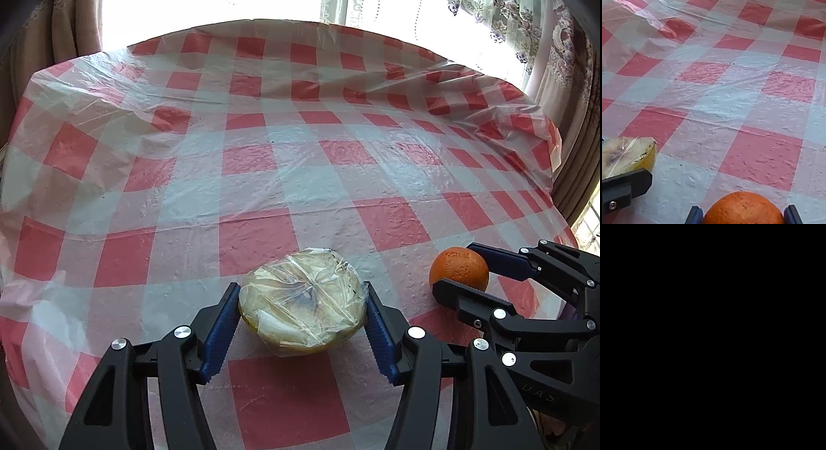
Query: Would you say the point at (797, 88) or the point at (695, 175) is farther from the camera?
Result: point at (797, 88)
Query: Range to the point at (742, 11)? Give it in cm.
Result: 43
Query: Depth to the point at (807, 62), please. Give it in cm.
Result: 30
